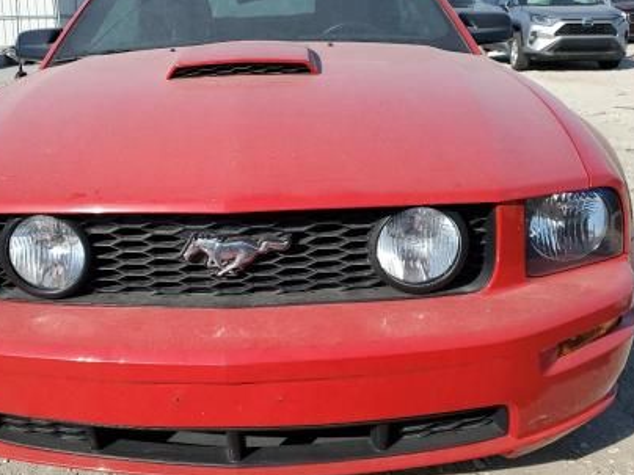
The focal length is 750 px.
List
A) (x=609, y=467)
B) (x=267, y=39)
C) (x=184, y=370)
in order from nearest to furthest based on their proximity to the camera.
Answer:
(x=184, y=370), (x=609, y=467), (x=267, y=39)

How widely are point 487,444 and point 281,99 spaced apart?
939 mm

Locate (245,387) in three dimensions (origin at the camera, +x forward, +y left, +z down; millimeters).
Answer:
(1444, 139, 293)

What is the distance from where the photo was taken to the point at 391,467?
5.26ft

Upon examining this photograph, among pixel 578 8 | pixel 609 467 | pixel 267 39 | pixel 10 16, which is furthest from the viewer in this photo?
pixel 10 16

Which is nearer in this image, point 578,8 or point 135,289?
point 135,289

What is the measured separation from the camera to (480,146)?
1700mm

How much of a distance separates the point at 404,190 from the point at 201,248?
0.43m

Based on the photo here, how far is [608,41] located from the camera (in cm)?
1244

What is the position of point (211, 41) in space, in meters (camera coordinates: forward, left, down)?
(2.70, 0.39, -0.72)

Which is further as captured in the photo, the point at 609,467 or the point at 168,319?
the point at 609,467

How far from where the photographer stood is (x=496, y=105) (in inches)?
76.9

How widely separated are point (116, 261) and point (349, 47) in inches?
50.4

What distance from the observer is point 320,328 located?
59.4 inches

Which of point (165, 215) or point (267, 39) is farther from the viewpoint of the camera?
point (267, 39)

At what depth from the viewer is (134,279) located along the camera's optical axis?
161cm

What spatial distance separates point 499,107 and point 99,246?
1060mm

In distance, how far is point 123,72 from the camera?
225cm

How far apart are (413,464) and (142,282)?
699 mm

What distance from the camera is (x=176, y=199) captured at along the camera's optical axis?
59.0 inches

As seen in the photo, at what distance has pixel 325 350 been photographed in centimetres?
146

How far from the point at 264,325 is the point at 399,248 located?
1.09ft

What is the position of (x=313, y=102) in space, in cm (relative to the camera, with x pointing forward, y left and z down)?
(185, 1, -33)
